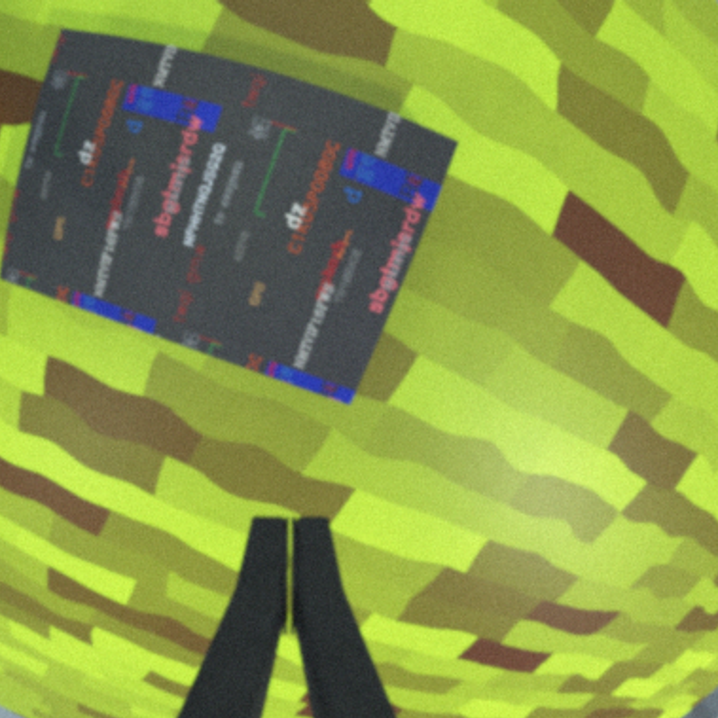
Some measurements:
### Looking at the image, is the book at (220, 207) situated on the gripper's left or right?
Left, judging by the image.

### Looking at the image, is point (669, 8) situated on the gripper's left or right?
Right, judging by the image.

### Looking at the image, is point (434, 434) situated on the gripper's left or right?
Right, judging by the image.

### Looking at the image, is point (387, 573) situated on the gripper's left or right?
Right, judging by the image.

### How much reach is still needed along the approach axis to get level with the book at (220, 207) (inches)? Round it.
The book at (220, 207) is 5 in ahead.

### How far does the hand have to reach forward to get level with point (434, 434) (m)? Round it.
Close to 0.15 m.

